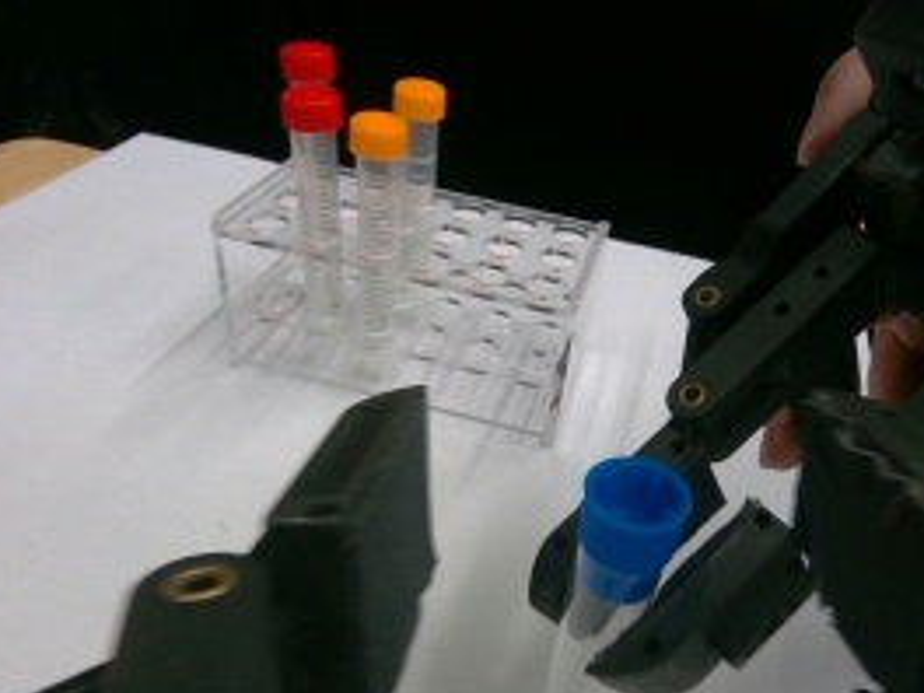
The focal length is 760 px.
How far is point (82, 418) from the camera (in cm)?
31.3
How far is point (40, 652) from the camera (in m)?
0.234
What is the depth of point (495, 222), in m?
0.340
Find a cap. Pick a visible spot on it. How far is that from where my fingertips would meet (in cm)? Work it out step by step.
Where the fingertips would meet: at (610, 471), depth ≈ 11.4 cm
Cap: at (635, 523), depth ≈ 11.3 cm
Forward = object depth - fingertip depth = 11.3 - 11.4 = -0.1 cm
Right of the fingertips ≈ 0.4 cm
Down from the fingertips ≈ 0.8 cm
Straight-line distance = √(forward² + right² + down²) = √((-0.1)² + 0.4² + 0.8²) = 0.9 cm
